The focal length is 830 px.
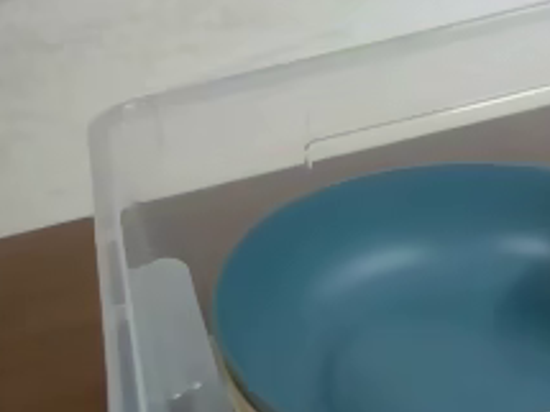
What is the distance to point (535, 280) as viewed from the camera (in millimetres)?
380

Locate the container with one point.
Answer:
(154, 341)

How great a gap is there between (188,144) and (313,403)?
0.14 metres

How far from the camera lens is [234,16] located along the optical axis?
0.59 meters

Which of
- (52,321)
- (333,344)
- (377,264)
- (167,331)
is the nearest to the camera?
(167,331)

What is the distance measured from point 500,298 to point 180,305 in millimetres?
162

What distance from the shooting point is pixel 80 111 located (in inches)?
23.13

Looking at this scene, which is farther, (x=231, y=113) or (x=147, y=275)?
(x=231, y=113)

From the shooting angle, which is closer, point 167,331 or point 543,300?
point 167,331

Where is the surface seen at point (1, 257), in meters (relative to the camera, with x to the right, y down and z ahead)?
(-0.195, 0.036, 0.575)

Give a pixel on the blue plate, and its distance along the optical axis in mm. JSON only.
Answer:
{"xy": [489, 305], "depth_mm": 376}

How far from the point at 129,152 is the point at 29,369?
0.14 meters

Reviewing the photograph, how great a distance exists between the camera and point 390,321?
372 mm

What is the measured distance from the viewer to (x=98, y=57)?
0.58m

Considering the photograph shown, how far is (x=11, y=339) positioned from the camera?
0.47m

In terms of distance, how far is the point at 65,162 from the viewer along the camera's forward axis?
0.60m

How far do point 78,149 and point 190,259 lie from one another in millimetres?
220

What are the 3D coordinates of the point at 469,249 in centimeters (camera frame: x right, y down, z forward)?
(8.9, 2.1, 39.1)

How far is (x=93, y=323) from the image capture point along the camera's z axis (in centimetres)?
47.5
